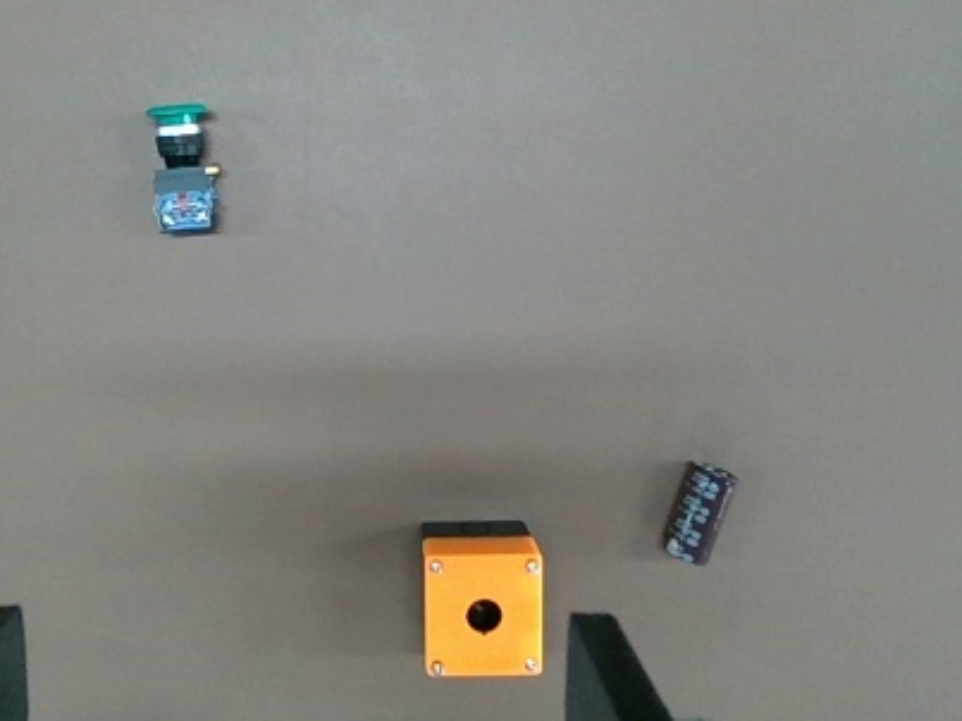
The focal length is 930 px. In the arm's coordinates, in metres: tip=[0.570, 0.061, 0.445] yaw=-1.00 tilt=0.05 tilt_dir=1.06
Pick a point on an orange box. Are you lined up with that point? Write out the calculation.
Orange box: pixel (485, 569)
Spot straight below the gripper: (360, 341)
Error right in the image ≈ 0.077 m
Error up in the image ≈ -0.137 m
Image right, in the arm's axes = (cos(yaw), sin(yaw)) = (cos(-1.00), sin(-1.00)) = (0.540, -0.841)
Image up, in the arm's axes = (-sin(yaw), cos(yaw)) = (0.841, 0.540)
Move = error right × image right + error up × image up = 0.077 × (0.540, -0.841) + (-0.137) × (0.841, 0.540) = (-0.074, -0.139) m
Goal = tip + move = (0.570, 0.061) + (-0.074, -0.139) = (0.496, -0.078) m
Distance to move = √((-0.074)² + (-0.139)²) = 0.157 m
Lined up (within 0.02 m)? 0.157 ≥ 0.02, so no
